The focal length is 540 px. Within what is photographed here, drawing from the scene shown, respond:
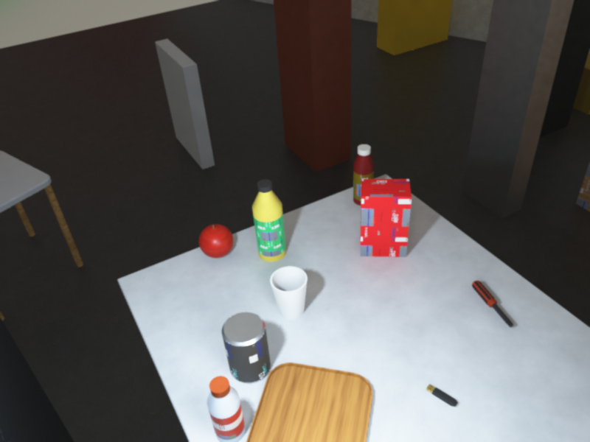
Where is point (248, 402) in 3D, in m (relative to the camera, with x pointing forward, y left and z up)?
(0.924, 0.080, -0.310)

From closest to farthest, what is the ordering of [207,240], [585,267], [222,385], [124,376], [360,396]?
[222,385] < [360,396] < [207,240] < [124,376] < [585,267]

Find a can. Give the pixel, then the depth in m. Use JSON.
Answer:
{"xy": [246, 347], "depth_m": 0.890}

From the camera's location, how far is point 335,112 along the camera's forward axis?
8.910ft

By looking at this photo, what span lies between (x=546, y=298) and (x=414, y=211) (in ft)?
1.19

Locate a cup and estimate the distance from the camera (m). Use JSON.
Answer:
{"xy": [290, 300], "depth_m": 1.017}

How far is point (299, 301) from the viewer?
1.03 meters

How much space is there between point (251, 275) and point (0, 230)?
6.515 ft

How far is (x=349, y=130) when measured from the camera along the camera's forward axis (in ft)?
9.27

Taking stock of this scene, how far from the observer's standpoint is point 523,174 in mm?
2368

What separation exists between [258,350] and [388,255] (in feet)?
1.34

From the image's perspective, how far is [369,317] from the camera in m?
1.06

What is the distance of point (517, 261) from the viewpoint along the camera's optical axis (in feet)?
7.39

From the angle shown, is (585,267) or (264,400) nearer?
(264,400)

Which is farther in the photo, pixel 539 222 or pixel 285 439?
pixel 539 222

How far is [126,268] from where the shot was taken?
2.36m

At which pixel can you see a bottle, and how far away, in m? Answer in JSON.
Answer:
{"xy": [268, 223], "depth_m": 1.129}

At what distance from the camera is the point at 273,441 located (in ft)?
2.83

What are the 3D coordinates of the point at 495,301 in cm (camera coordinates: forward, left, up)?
(104.6, -38.6, -15.6)

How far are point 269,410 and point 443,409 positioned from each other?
0.942 ft
